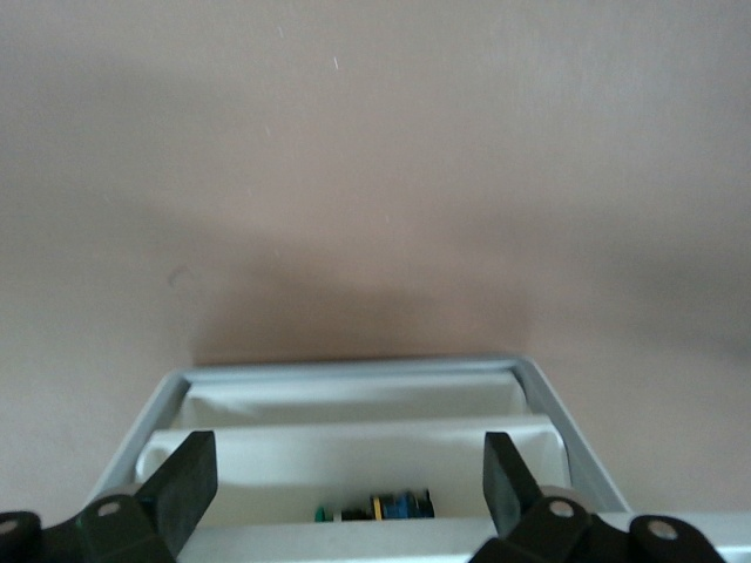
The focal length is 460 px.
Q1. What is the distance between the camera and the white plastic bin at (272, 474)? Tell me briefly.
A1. I'd say 291 mm.

